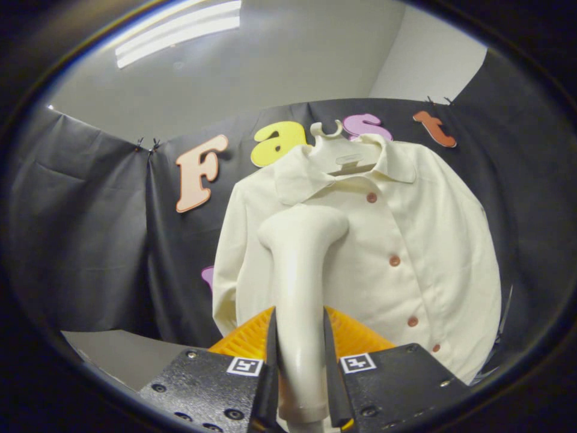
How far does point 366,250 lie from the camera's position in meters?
0.223

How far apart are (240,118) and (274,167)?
0.743 m

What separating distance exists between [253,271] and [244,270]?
1.2cm

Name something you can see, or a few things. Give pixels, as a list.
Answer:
- lit light fixture (177, 29)
- pale hanger (333, 135)

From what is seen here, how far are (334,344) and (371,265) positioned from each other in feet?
0.510

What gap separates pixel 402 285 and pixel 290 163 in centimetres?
24.8

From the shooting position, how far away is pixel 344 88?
1.689m

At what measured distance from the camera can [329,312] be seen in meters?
0.120

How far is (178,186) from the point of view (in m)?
0.724

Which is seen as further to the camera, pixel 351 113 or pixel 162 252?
pixel 351 113

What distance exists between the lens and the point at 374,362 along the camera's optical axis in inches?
2.09

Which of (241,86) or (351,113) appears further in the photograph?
(241,86)

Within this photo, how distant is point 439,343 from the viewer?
14.5 centimetres

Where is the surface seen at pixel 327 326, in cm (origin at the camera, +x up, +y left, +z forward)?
(-7.6, -2.3, 9.9)

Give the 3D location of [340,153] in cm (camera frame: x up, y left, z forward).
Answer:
(12.3, -8.6, 31.0)

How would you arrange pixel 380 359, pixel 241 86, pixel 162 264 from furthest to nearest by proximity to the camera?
pixel 241 86 → pixel 162 264 → pixel 380 359

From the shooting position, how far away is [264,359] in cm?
6.9

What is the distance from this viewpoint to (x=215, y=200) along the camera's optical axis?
0.681 m
